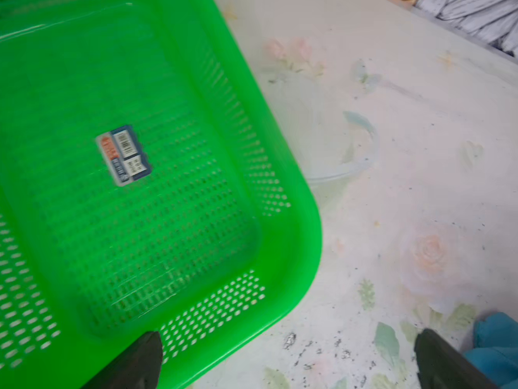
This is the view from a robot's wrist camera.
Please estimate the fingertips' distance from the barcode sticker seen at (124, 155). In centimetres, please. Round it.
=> 27
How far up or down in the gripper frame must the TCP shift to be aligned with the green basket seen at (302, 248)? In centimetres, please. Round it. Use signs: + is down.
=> 4
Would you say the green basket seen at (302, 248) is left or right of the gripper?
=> right
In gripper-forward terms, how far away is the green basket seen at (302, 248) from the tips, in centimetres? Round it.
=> 11
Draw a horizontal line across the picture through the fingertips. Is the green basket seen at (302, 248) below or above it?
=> above
